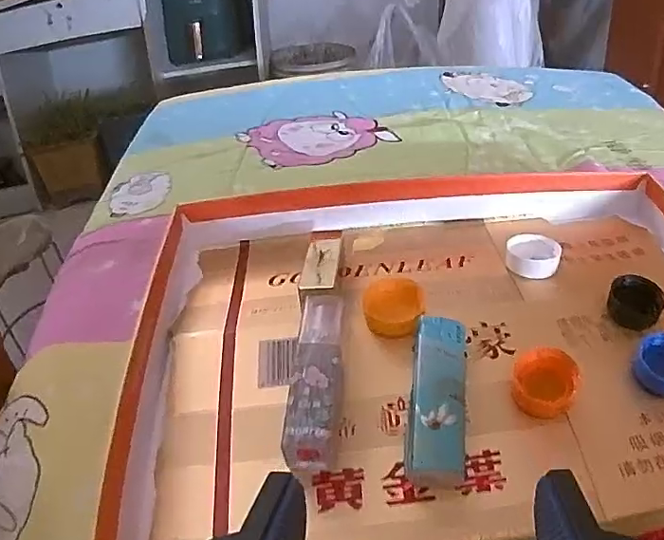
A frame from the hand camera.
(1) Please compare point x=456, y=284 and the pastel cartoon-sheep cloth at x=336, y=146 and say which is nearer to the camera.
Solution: Point x=456, y=284 is closest.
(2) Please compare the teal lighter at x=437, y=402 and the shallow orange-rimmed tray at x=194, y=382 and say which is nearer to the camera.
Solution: The teal lighter is closest.
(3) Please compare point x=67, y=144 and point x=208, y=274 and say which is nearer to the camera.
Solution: Point x=208, y=274 is closest.
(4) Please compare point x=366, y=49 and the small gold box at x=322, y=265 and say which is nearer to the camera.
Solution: The small gold box at x=322, y=265 is closest.
